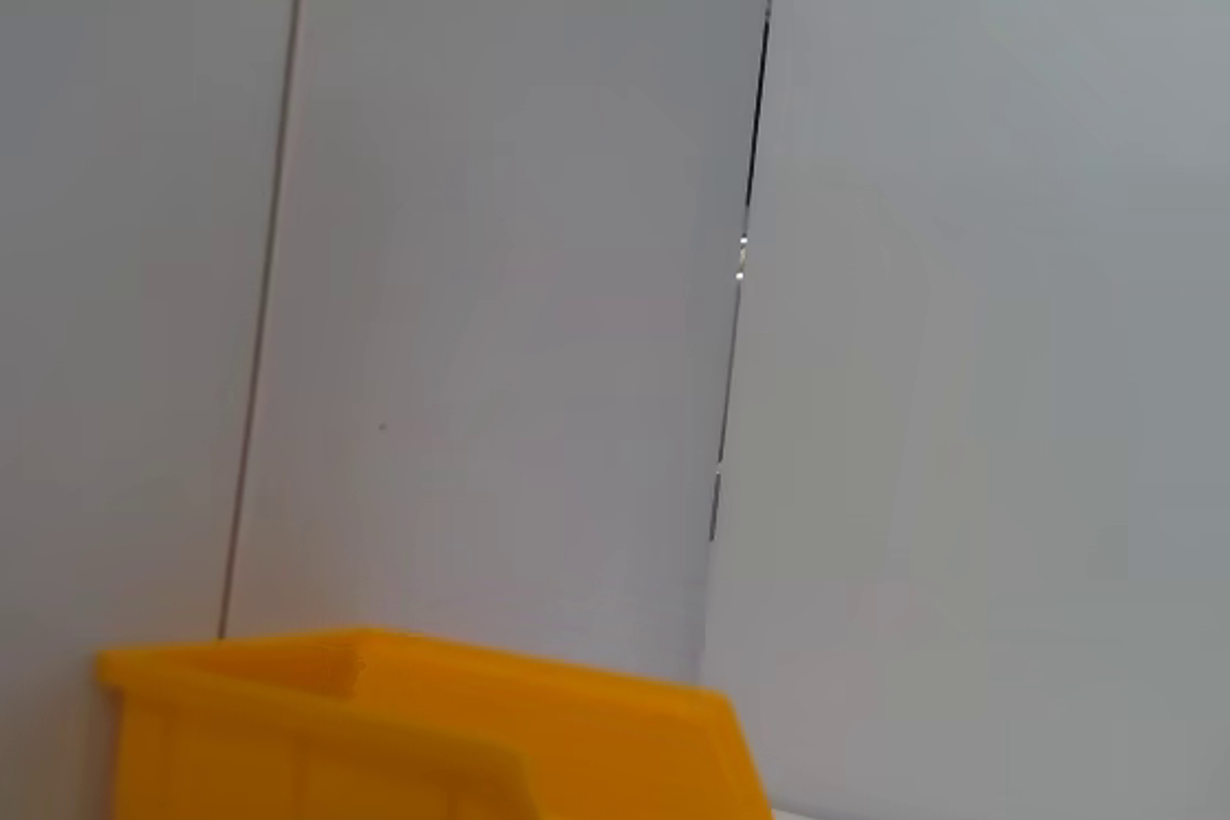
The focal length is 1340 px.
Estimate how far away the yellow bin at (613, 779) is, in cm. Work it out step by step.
True span ≈ 22.6 cm
Opposite edges: (117, 781), (757, 781)
Apparent span = 757 − 117 = 640 px
Distance = focal length × true span ÷ apparent span = 1340 × 22.6 ÷ 640 = 47.3 cm
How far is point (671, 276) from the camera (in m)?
0.807
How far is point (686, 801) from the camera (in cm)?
50.7
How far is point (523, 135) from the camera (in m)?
0.669
